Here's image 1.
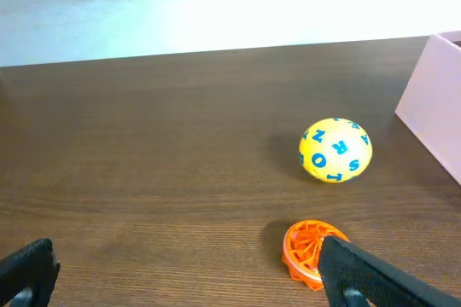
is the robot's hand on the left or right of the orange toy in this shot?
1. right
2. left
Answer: 2
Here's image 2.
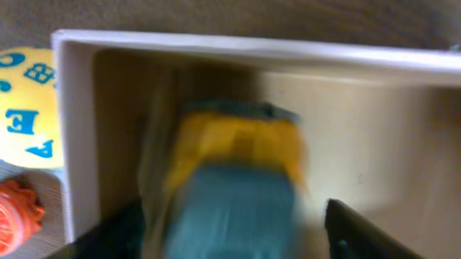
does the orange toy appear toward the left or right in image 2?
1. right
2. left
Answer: 2
